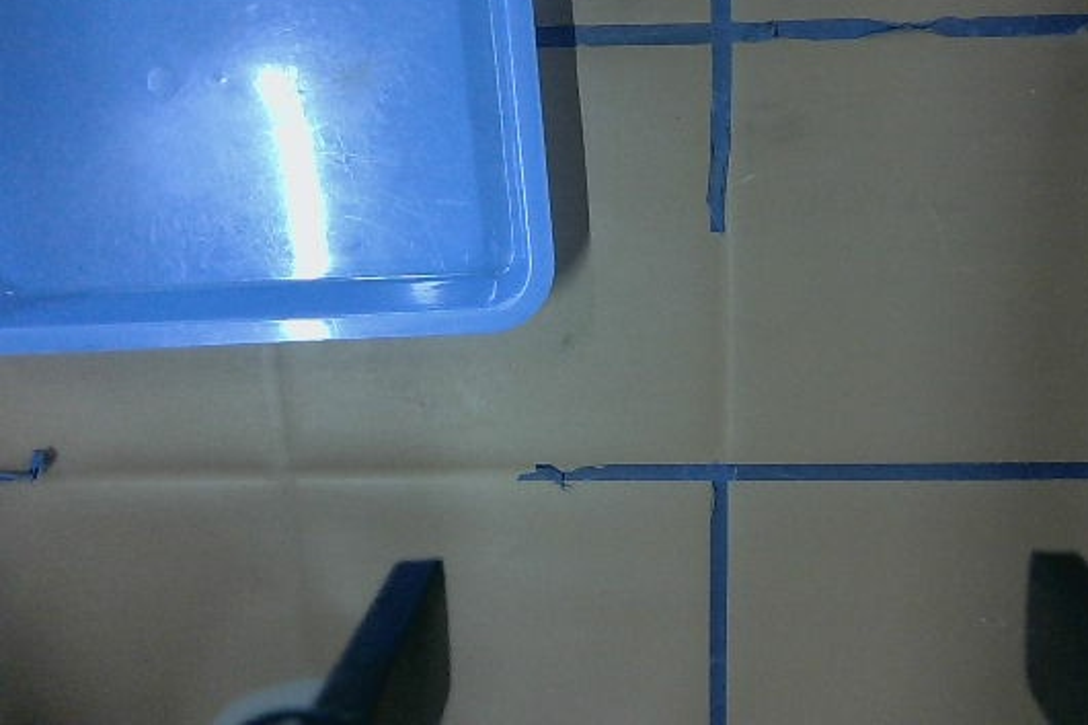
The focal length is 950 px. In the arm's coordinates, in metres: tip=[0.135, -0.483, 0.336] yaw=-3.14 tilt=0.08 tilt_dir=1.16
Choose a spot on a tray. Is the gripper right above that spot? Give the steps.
Tray: pixel (267, 48)
Where the gripper would land: (705, 225)
Offset right in the image ≈ -0.218 m
Offset up in the image ≈ 0.095 m
Image right, in the arm's axes = (cos(yaw), sin(yaw)) = (cos(-3.14), sin(-3.14)) = (-1.000, -0.002)
Image up, in the arm's axes = (-sin(yaw), cos(yaw)) = (0.002, -1.000)
Move = offset right · image right + offset up · image up = -0.218 · (-1.000, -0.002) + 0.095 · (0.002, -1.000) = (0.218, -0.095) m
Target = tip + move = (0.135, -0.483) + (0.218, -0.095) = (0.353, -0.578) m
Length of the move = √(0.218² + (-0.095)²) = 0.238 m
Lined up (within 0.02 m)? 0.238 ≥ 0.02, so no
